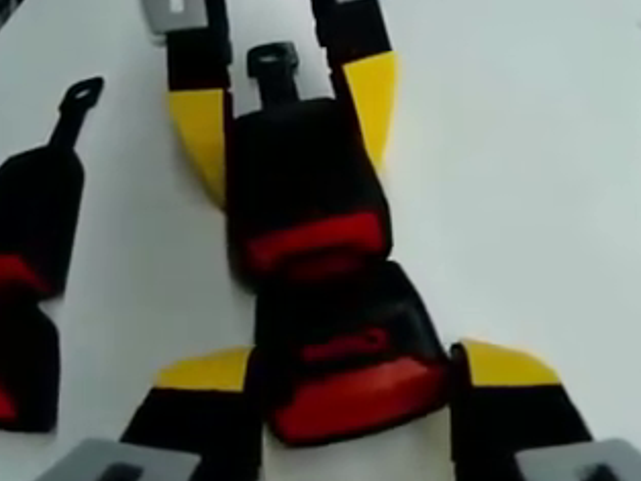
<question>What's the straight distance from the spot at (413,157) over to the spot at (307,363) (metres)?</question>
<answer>Straight-line distance, the spot at (413,157) to the spot at (307,363): 0.106 m.</answer>
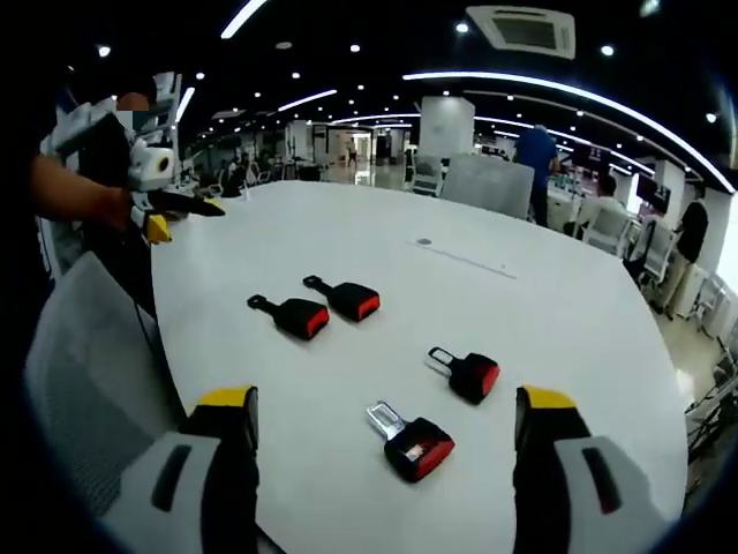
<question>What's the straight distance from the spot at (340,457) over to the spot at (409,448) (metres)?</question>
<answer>Straight-line distance, the spot at (340,457) to the spot at (409,448): 0.065 m.</answer>
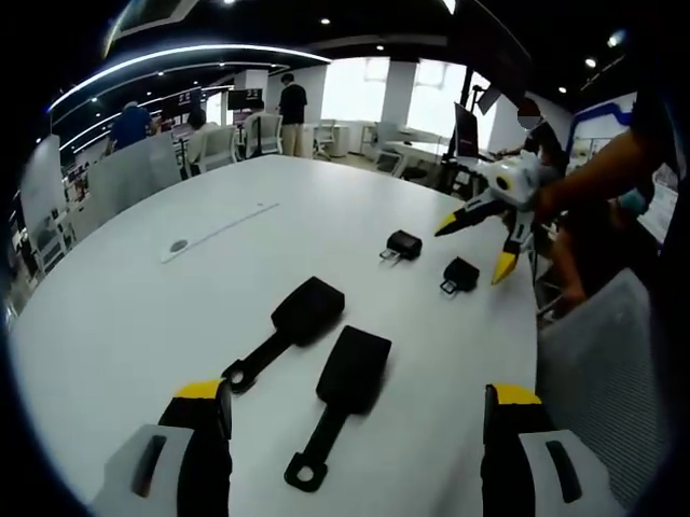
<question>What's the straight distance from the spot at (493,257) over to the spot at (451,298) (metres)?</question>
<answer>Straight-line distance, the spot at (493,257) to the spot at (451,298): 0.190 m.</answer>
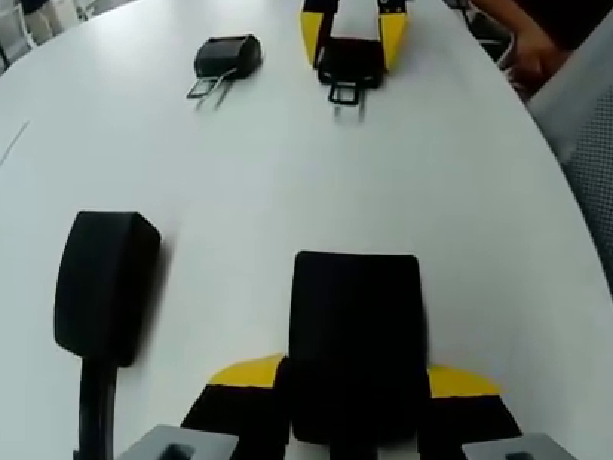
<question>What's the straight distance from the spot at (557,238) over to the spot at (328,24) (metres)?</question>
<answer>Straight-line distance, the spot at (557,238) to the spot at (328,24): 0.239 m.</answer>
